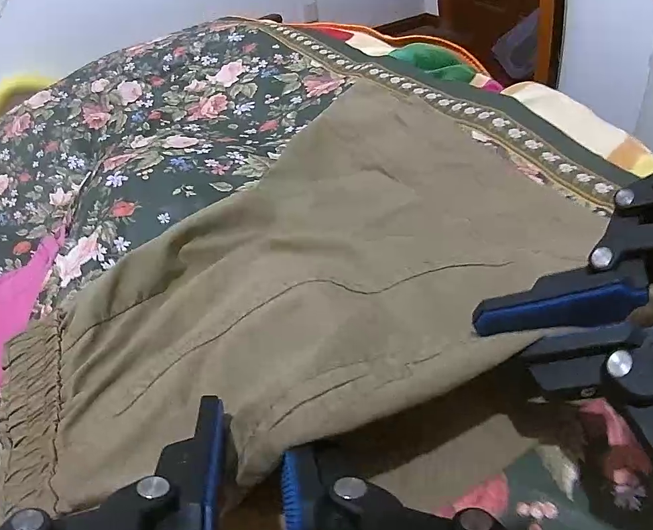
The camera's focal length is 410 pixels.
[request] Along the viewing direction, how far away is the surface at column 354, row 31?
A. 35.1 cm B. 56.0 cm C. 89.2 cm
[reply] B
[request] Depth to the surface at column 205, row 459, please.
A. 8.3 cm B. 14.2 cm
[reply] A
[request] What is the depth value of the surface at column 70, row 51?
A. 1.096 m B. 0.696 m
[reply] A
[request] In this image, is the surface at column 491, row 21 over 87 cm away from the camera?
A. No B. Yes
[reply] B
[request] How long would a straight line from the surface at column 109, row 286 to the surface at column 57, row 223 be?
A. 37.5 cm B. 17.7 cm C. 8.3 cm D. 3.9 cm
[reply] A
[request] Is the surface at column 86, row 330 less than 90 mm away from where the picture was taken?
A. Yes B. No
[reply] B
